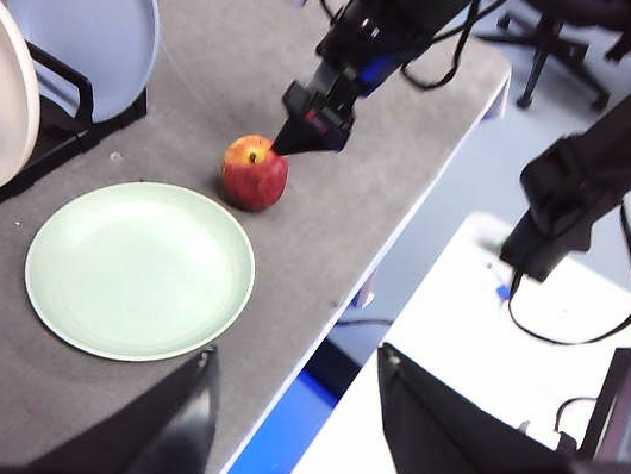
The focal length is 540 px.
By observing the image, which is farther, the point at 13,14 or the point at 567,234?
the point at 13,14

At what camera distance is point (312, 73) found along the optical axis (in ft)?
2.55

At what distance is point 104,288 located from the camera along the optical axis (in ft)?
1.59

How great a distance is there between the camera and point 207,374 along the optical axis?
11.3 centimetres

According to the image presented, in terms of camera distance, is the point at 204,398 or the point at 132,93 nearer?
the point at 204,398

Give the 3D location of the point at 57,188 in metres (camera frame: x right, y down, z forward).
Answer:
(-0.266, -0.050, 0.554)

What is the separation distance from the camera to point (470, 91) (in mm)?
836

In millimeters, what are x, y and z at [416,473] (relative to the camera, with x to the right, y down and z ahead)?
(19, 45, 103)

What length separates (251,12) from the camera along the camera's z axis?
0.84 metres

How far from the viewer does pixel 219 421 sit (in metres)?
0.44

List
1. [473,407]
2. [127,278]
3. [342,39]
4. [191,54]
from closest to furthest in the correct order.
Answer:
[473,407] < [342,39] < [127,278] < [191,54]

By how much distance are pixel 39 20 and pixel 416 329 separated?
0.52m

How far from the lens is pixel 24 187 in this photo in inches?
21.30

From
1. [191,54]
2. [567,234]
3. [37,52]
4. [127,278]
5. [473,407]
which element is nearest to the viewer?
[473,407]

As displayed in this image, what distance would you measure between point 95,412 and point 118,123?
0.34m

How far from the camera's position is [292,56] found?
0.79 meters

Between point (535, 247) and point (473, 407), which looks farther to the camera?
point (535, 247)

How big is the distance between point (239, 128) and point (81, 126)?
18.3cm

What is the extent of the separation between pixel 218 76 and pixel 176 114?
100 millimetres

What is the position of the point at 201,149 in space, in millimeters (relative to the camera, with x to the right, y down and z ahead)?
(-134, -103, 636)

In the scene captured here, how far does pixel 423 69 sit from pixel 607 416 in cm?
61.2

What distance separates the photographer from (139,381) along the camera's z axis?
445 millimetres
